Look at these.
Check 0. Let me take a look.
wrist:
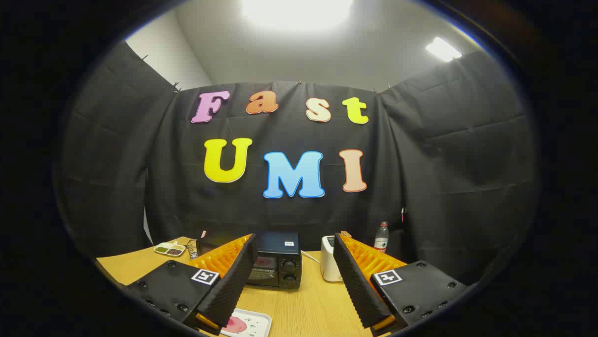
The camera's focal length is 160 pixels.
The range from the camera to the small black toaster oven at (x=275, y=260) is 386 millimetres.
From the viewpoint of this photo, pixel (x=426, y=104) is 694 millimetres away.
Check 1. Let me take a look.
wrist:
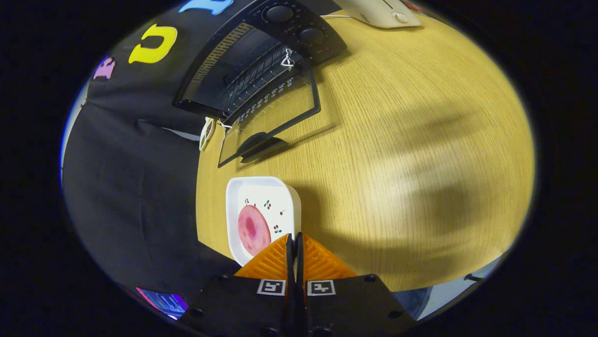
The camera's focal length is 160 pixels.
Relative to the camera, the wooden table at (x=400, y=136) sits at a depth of 141 millimetres.
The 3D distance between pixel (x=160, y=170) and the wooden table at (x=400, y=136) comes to 1056 millimetres.
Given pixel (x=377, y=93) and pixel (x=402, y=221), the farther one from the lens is pixel (x=377, y=93).
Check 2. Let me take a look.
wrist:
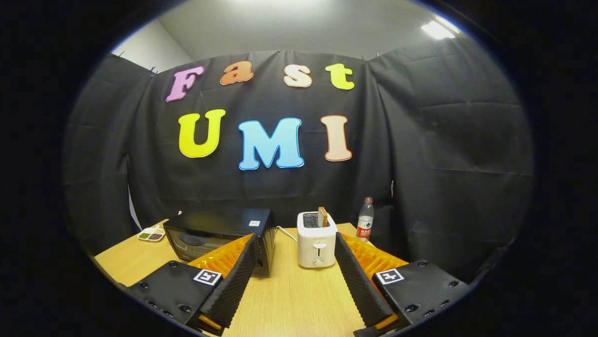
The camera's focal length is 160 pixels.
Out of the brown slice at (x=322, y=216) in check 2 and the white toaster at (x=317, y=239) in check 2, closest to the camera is the white toaster.
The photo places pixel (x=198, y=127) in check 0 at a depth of 1001 millimetres.
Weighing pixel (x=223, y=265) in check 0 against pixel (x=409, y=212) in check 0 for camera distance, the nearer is pixel (x=223, y=265) in check 0.
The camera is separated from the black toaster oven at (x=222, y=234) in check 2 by 355 millimetres.
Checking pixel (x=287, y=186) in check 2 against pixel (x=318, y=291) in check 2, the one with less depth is pixel (x=318, y=291) in check 2.
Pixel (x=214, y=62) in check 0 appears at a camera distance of 1660 millimetres.
